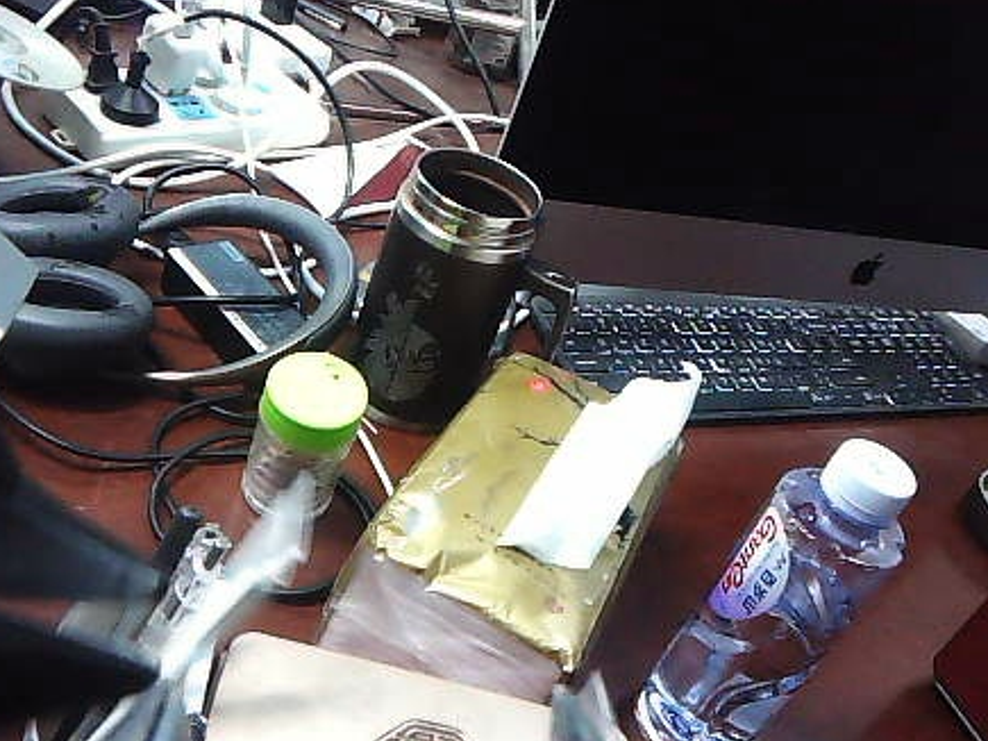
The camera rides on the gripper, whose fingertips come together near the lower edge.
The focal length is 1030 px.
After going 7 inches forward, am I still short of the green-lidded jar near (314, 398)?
Yes

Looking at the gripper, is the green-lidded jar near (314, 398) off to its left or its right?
Left

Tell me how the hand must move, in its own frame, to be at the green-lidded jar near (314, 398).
Left by 2.6 inches, down by 8.6 inches, forward by 13.5 inches

